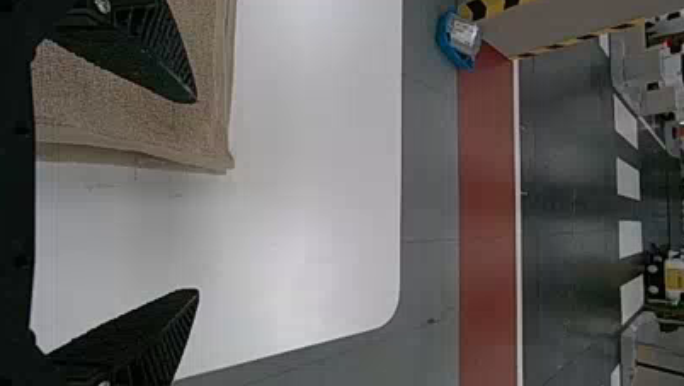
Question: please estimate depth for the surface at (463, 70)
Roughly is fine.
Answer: about 2.3 m

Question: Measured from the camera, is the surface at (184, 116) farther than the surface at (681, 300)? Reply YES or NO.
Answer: NO

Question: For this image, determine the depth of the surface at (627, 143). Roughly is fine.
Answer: about 6.0 m

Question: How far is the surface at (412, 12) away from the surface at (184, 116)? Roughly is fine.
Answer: about 1.9 m

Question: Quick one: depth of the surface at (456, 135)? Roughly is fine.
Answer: about 2.2 m

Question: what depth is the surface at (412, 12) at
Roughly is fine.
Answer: about 1.9 m

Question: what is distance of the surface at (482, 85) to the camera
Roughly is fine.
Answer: about 2.4 m

